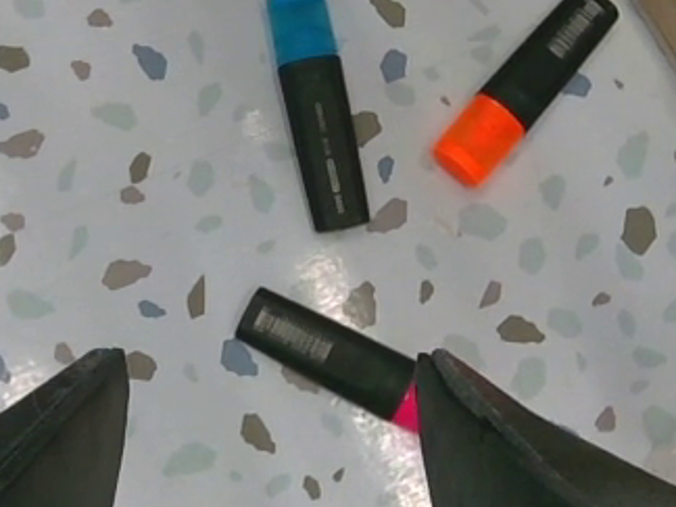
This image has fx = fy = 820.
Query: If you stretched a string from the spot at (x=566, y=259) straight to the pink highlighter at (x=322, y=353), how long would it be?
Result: 11.7 cm
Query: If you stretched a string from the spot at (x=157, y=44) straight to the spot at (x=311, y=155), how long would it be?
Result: 8.6 cm
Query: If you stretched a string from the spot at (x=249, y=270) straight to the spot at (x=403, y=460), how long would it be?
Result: 10.3 cm
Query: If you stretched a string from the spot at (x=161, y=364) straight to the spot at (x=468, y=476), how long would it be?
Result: 24.6 cm
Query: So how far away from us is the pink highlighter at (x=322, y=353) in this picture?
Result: 33.3 cm
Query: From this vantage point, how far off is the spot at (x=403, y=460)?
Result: 34.5 cm
